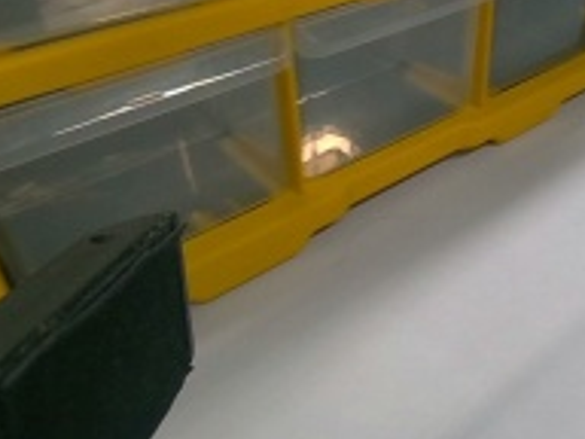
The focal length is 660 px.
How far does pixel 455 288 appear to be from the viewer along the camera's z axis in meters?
0.28

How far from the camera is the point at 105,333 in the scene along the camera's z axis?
0.255ft

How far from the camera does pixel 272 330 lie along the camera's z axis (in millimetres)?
278

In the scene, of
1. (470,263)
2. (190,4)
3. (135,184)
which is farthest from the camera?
(470,263)

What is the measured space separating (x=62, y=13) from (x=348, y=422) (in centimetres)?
16.4

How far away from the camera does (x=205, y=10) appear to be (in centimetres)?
23.8

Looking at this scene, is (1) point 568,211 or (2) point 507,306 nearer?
(2) point 507,306

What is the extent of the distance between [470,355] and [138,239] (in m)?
0.20

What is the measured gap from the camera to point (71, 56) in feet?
0.72

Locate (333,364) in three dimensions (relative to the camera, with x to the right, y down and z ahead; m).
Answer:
(0.017, 0.056, 0.260)

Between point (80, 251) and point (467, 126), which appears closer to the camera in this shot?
point (80, 251)

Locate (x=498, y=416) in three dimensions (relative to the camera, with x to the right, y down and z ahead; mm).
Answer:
(75, 72, 233)

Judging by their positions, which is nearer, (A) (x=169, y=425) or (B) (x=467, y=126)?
(A) (x=169, y=425)

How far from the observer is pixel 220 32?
0.791 feet

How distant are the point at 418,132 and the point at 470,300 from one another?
103 millimetres

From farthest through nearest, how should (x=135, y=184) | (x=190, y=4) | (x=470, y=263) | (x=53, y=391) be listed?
(x=470, y=263) > (x=135, y=184) > (x=190, y=4) > (x=53, y=391)

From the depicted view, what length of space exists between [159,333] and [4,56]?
0.507 ft

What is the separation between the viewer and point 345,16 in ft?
0.88

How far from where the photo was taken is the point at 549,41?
0.37 m

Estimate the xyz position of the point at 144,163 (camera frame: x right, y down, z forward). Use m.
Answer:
(-0.052, -0.021, 0.259)

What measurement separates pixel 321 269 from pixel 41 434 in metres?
0.24

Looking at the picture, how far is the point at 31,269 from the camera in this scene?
25.7 centimetres

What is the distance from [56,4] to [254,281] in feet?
0.45
